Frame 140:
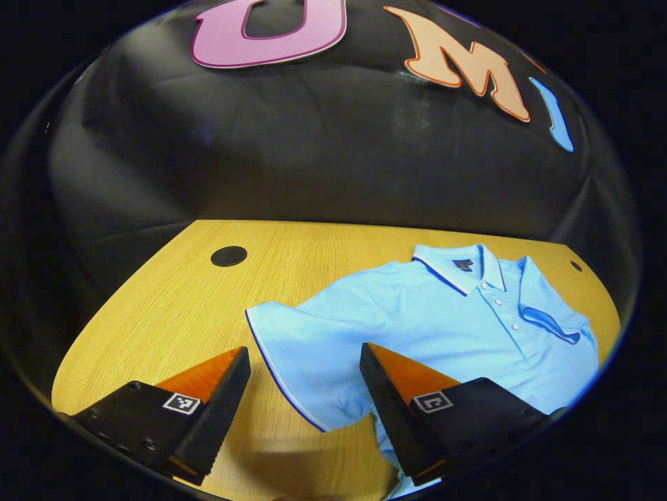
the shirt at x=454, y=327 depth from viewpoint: 18.9 centimetres
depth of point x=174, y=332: 15.4 centimetres
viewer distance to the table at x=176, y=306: 18.4 centimetres
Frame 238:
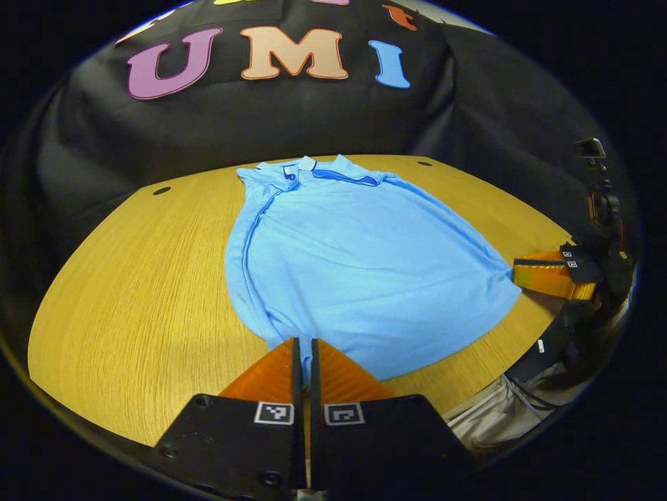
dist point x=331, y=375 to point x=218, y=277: 16.3 centimetres
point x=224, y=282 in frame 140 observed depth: 23.0 centimetres
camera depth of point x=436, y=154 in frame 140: 32.1 centimetres
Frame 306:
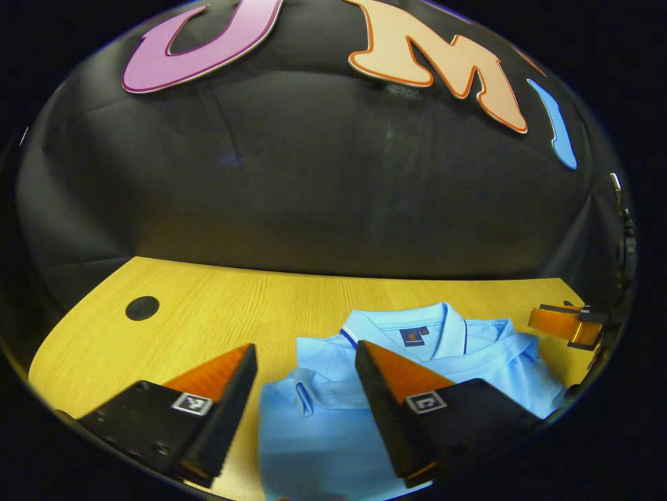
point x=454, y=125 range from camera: 21.8 centimetres
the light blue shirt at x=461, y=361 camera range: 18.3 centimetres
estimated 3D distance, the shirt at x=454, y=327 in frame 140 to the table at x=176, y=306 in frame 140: 28.9 centimetres
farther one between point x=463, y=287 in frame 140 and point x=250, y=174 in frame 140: Point x=250, y=174 in frame 140
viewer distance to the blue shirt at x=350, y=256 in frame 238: 23.3 centimetres
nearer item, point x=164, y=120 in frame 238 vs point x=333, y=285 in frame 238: Point x=333, y=285 in frame 238
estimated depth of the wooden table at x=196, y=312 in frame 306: 22.0 centimetres
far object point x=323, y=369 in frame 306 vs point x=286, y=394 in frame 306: Point x=323, y=369 in frame 306
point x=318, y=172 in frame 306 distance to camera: 24.2 centimetres
